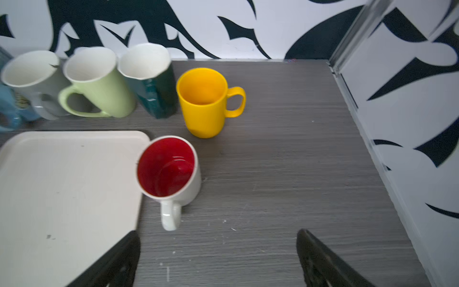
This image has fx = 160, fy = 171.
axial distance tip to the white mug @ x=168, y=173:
16.7 centimetres.
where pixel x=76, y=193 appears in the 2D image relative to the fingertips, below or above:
Above.
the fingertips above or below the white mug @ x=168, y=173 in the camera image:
Below.
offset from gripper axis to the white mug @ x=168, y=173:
Left: 9.3 centimetres, down: 8.0 centimetres.
